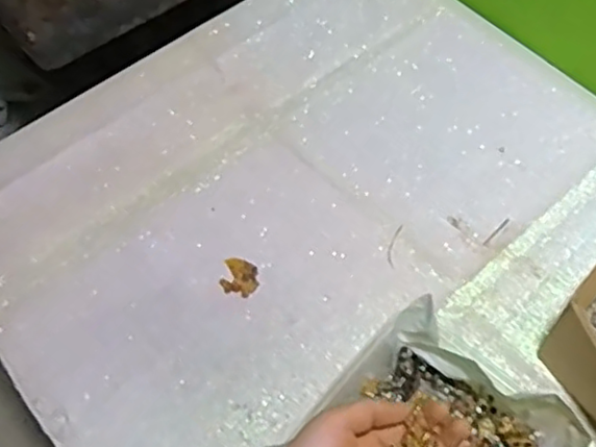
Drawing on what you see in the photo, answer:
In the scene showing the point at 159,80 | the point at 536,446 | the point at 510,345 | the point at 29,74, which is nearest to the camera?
the point at 536,446

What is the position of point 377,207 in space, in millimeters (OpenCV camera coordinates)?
(77, -16, 658)

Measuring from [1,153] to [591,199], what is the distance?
1.919 ft

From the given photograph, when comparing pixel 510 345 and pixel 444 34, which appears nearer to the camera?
pixel 510 345

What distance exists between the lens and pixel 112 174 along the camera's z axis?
69.7cm

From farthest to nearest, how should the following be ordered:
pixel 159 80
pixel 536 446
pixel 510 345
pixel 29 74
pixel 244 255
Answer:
pixel 29 74
pixel 159 80
pixel 244 255
pixel 510 345
pixel 536 446

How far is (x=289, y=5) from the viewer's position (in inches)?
30.77

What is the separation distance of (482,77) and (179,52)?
1.099 ft

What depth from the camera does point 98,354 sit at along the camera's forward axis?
611 mm

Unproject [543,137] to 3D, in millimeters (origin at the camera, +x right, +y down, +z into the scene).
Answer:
(250, -88, 683)

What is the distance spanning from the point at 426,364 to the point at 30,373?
32.6 cm

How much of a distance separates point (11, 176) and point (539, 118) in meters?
0.54

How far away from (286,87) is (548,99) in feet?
0.92

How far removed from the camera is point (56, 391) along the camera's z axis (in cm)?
59.8

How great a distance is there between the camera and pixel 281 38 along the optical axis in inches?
29.85

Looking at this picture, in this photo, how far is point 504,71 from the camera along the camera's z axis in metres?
0.73

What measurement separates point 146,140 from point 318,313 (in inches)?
10.05

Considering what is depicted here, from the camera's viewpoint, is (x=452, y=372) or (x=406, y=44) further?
(x=406, y=44)

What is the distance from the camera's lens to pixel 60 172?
0.70 m

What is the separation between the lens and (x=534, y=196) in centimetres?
65.3

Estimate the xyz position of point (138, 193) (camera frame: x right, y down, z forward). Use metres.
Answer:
(-0.155, -0.032, 0.690)

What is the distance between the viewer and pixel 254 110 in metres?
0.73
